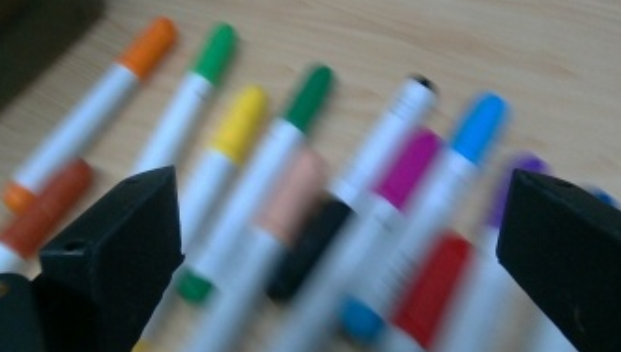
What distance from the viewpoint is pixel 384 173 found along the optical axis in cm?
17.9

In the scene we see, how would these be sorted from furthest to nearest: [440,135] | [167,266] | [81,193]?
[440,135]
[81,193]
[167,266]

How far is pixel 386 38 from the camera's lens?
0.817 ft

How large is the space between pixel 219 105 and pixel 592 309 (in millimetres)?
189

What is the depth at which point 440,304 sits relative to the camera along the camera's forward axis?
147mm

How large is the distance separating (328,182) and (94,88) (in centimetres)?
14.7

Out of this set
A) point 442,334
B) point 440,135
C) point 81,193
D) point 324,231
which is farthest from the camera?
point 440,135

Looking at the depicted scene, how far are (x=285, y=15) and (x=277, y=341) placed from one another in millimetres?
203

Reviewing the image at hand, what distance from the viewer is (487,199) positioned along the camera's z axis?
18.6 cm

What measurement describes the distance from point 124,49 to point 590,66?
275 mm

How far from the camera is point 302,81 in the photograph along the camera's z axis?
21.1cm

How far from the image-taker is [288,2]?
27.1 cm

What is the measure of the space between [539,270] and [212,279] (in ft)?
0.368

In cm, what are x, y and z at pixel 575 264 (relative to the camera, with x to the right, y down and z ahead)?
(4.6, 1.5, 7.1)

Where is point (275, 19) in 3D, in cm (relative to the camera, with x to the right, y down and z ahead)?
(-2.2, -10.1, 26.1)

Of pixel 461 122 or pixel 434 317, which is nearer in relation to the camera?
pixel 434 317

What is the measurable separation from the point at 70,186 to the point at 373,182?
0.136 meters

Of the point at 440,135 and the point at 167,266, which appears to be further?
the point at 440,135

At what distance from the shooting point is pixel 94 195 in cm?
18.8

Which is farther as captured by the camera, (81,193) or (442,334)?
(81,193)

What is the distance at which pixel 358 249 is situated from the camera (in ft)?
0.519

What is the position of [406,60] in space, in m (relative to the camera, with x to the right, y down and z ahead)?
(0.056, -0.067, 0.238)

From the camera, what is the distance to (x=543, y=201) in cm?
7.8
